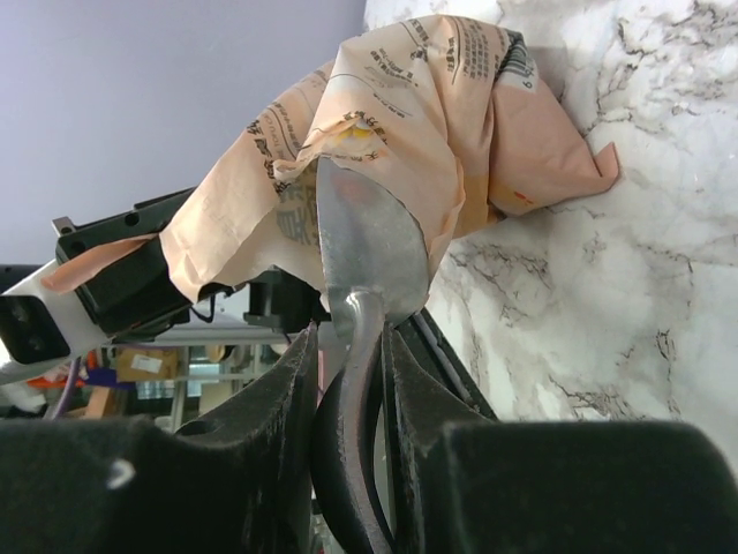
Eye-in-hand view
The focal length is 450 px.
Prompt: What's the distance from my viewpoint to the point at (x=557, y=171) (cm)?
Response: 23.9 cm.

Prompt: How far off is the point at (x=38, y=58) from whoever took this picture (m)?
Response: 0.614 m.

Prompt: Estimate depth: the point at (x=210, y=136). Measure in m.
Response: 0.718 m.

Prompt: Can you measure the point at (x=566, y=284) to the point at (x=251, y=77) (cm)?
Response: 61.2 cm.

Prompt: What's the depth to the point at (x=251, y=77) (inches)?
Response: 27.2 in.

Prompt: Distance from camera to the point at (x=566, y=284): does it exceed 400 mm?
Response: No.

